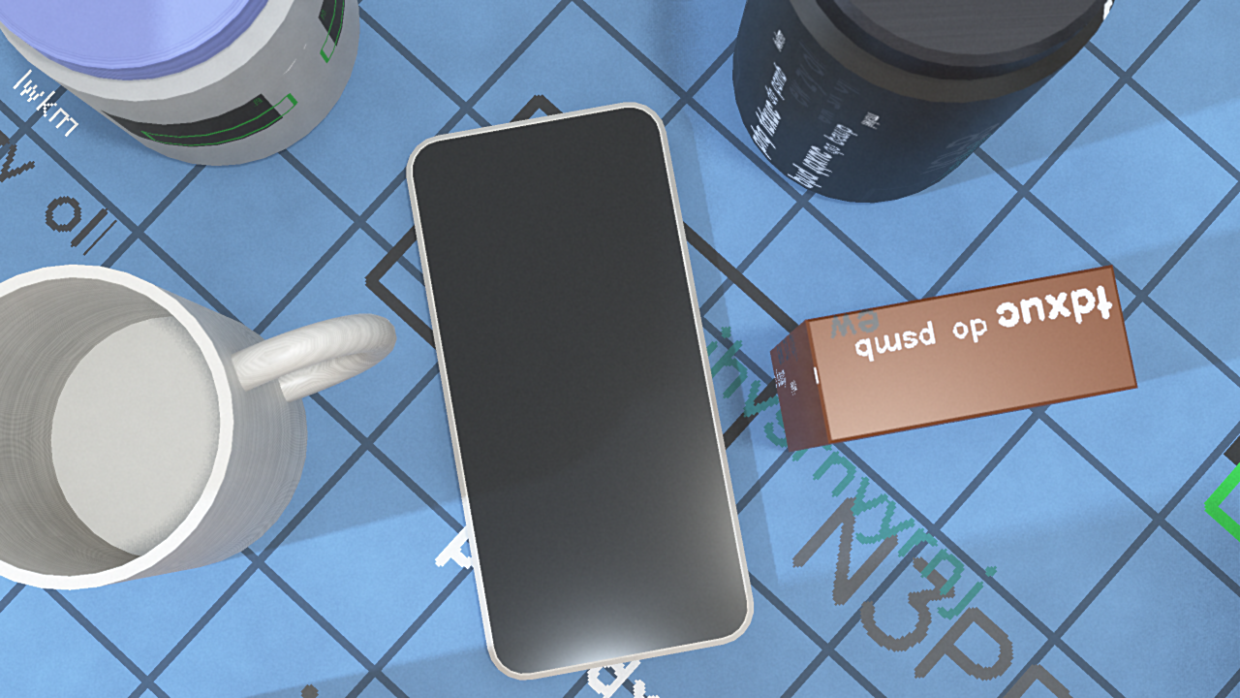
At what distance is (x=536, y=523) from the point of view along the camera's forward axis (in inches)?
18.07

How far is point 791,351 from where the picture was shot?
0.418 metres

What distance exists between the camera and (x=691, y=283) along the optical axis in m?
0.466

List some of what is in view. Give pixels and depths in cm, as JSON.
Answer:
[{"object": "phone", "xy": [578, 392], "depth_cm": 46.2}, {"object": "mug", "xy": [149, 425], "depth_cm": 46.5}]

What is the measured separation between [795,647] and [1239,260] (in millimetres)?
172

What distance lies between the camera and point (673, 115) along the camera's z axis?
18.80 inches

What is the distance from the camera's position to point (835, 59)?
0.348 m

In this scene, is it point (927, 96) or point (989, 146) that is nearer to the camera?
point (927, 96)

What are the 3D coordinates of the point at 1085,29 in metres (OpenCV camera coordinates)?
(0.100, -0.068, 0.346)

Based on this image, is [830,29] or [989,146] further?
[989,146]

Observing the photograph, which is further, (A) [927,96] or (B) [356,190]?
(B) [356,190]

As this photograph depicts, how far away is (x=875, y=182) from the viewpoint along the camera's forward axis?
1.440 ft

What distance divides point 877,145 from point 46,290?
0.673ft

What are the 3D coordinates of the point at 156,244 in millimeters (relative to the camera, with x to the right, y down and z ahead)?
(-136, -31, 474)

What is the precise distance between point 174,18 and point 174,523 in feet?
0.515

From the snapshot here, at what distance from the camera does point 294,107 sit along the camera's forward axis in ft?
1.455

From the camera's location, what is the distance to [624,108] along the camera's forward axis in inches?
18.48

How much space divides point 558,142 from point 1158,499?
0.663ft
